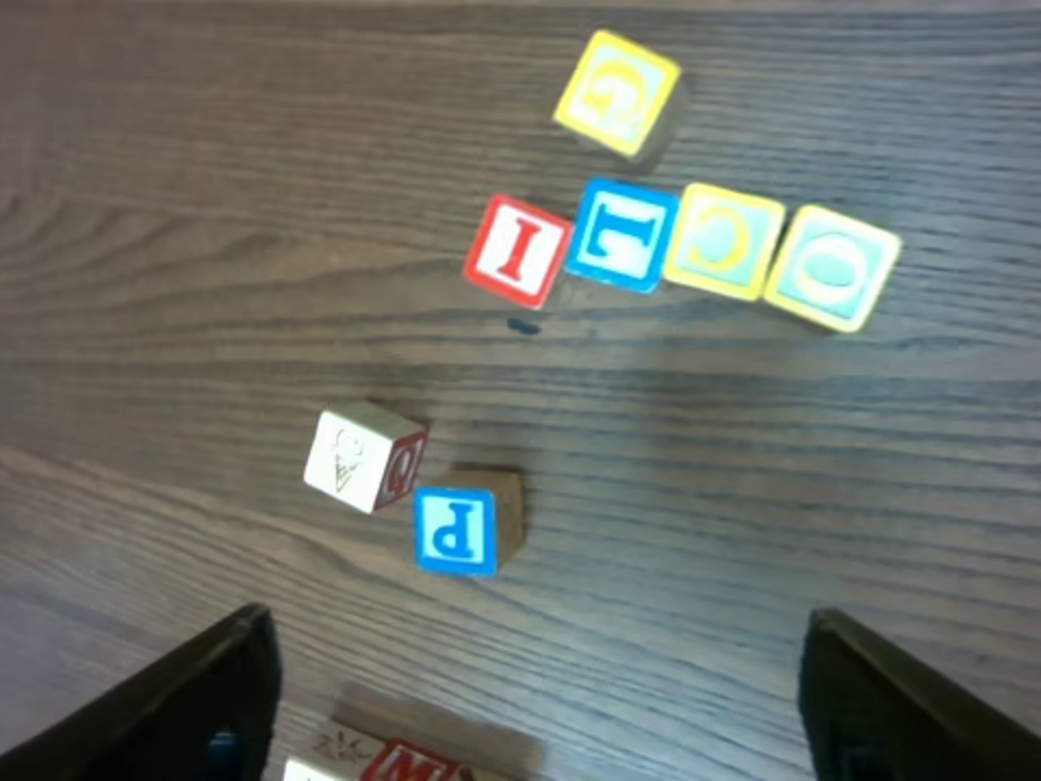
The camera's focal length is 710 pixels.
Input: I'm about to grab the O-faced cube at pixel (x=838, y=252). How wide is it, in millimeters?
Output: 30 mm
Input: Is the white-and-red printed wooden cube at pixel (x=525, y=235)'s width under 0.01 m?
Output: no
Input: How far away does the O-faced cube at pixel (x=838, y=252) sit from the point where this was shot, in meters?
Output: 0.198 m
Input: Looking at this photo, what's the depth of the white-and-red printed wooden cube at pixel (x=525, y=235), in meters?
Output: 0.225 m
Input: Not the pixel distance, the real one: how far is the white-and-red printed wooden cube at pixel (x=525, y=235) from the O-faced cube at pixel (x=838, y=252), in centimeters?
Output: 9.3 cm
